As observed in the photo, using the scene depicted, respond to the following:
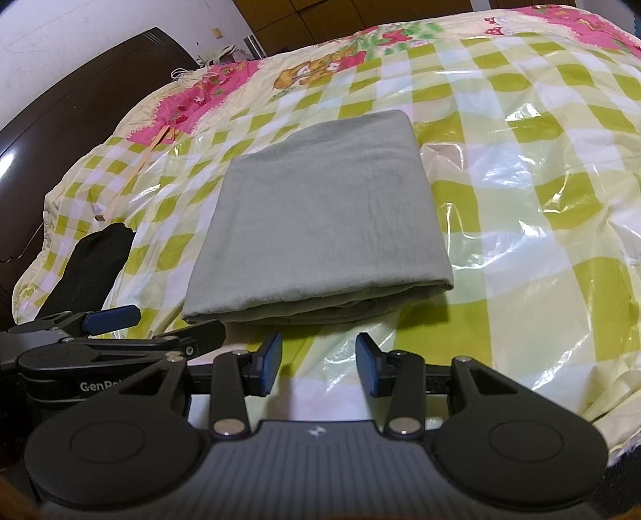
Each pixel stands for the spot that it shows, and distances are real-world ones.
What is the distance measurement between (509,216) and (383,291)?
0.390 feet

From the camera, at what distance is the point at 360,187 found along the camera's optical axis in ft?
0.745

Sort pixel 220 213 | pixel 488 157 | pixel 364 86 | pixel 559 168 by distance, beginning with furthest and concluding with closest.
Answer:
pixel 364 86 → pixel 220 213 → pixel 488 157 → pixel 559 168

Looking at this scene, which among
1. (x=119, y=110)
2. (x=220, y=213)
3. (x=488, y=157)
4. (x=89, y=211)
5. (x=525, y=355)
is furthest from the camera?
(x=119, y=110)

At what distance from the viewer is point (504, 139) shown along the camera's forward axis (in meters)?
0.229

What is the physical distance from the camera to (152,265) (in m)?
0.373

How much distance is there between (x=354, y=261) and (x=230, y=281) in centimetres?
9.4

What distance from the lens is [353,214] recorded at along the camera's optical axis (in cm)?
21.1

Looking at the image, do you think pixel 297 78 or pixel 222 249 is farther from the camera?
pixel 297 78

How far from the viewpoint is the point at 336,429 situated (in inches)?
2.20

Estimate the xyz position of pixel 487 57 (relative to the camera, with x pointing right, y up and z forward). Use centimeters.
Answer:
(27.8, 33.9, 33.5)

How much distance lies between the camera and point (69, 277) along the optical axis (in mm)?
452

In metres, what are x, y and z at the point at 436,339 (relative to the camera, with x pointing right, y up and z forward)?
(0.068, -0.041, 0.157)

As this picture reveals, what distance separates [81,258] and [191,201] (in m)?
0.302

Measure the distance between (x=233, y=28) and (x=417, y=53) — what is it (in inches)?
81.56

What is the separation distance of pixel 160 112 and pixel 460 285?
1100 mm

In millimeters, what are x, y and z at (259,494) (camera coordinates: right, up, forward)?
(-10, -38, 38)

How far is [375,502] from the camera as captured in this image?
0.121ft

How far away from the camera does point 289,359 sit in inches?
7.53

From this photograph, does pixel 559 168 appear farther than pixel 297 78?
No

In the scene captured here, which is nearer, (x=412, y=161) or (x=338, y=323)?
(x=338, y=323)

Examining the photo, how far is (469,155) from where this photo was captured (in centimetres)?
23.6

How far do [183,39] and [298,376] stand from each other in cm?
203.7
